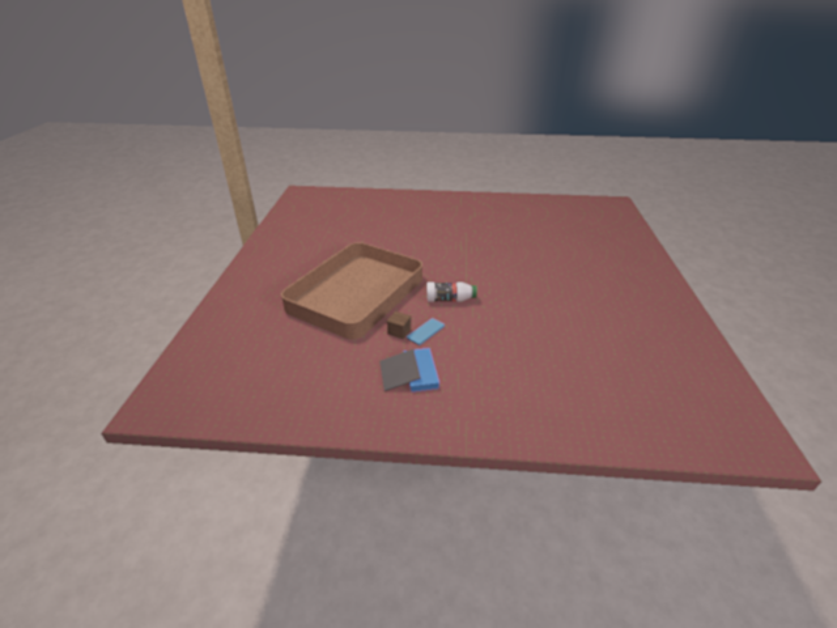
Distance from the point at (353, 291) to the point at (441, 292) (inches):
8.4
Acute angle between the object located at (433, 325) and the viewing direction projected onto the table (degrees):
41
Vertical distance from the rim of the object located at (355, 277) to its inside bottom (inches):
1.6
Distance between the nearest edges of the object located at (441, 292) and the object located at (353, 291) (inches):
1.6
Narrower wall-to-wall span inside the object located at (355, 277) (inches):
8.3
